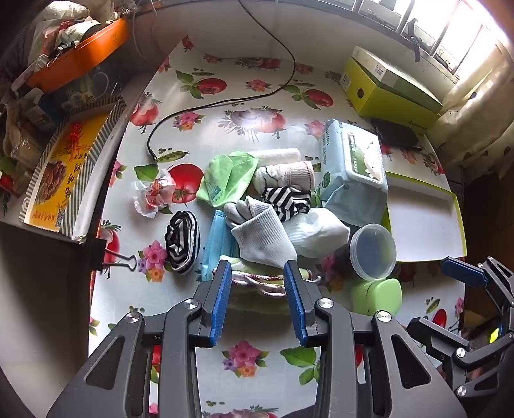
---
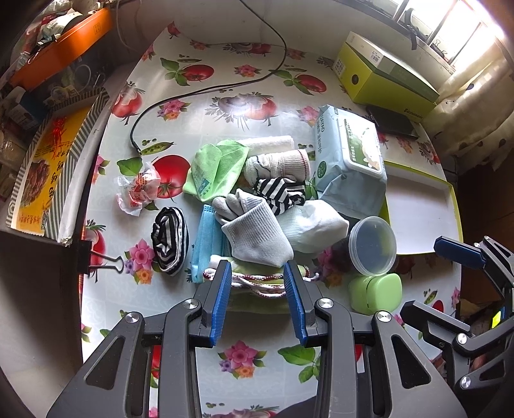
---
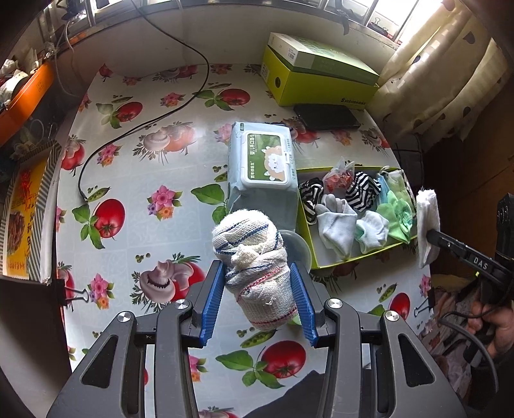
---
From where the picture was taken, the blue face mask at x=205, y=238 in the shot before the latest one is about 8.1 in away.
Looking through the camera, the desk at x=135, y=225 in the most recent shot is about 10.5 in away.
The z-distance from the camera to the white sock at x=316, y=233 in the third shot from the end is 8.5 in.
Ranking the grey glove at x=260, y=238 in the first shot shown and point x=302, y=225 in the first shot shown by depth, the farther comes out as point x=302, y=225 in the first shot shown.
